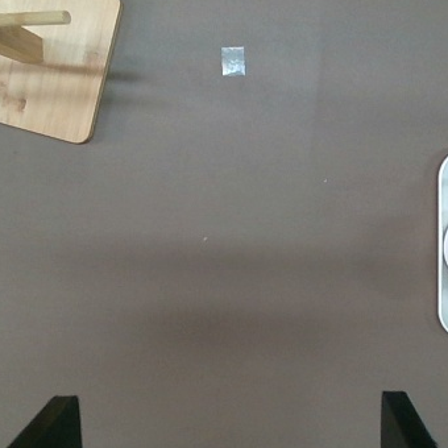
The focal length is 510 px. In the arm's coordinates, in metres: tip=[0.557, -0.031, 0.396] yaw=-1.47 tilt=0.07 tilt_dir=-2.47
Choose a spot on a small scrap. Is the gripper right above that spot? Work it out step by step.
Small scrap: at (232, 62)
Where the gripper would land: (244, 217)
Gap right in the image ≈ -0.008 m
Gap up in the image ≈ 0.165 m
Image right, in the arm's axes = (cos(yaw), sin(yaw)) = (cos(-1.47), sin(-1.47)) = (0.101, -0.995)
Image up, in the arm's axes = (-sin(yaw), cos(yaw)) = (0.995, 0.101)
Move = gap right × image right + gap up × image up = -0.008 × (0.101, -0.995) + 0.165 × (0.995, 0.101) = (0.163, 0.025) m
Goal = tip + move = (0.557, -0.031) + (0.163, 0.025) = (0.720, -0.006) m
Distance to move = √(0.163² + 0.025²) = 0.165 m
Lined up (within 0.02 m)? 0.165 ≥ 0.02, so no
